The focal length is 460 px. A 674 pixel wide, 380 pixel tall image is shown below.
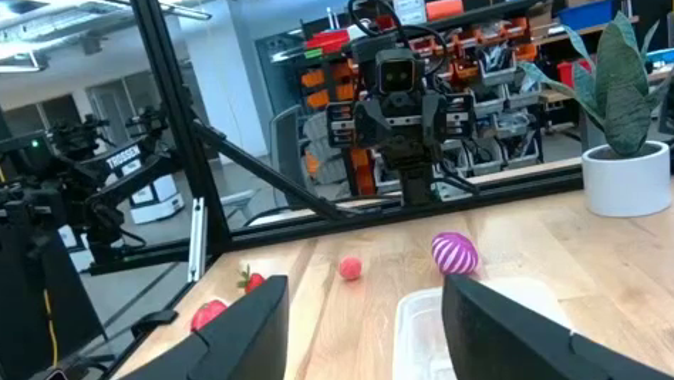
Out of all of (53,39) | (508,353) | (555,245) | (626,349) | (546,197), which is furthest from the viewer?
(53,39)

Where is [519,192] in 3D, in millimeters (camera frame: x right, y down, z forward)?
(287, 5, 733)

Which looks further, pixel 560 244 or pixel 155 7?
pixel 155 7

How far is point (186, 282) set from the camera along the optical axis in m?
0.722

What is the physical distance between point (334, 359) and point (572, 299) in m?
0.233

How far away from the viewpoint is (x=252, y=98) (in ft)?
15.960

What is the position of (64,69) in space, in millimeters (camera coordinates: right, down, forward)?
(-2651, -1174, 4388)

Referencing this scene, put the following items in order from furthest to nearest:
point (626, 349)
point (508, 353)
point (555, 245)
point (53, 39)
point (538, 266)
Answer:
point (53, 39) → point (555, 245) → point (538, 266) → point (626, 349) → point (508, 353)

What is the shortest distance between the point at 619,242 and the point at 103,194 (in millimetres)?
799

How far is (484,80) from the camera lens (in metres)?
2.302

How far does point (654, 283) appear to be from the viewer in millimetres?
430

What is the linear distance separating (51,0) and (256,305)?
5274 millimetres

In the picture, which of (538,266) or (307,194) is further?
(307,194)

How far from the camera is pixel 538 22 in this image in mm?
2525

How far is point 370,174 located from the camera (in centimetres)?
274.3

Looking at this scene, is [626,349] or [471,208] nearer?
[626,349]

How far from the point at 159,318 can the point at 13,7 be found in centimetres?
493.1

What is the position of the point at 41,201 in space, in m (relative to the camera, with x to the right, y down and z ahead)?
(-0.471, 0.018, 0.708)

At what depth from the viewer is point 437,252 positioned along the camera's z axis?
52.7cm

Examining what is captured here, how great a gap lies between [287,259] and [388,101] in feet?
0.958

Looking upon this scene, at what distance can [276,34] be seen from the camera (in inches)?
185.56

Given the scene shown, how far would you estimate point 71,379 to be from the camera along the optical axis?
1.454 ft

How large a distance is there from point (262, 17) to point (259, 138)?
47.80 inches
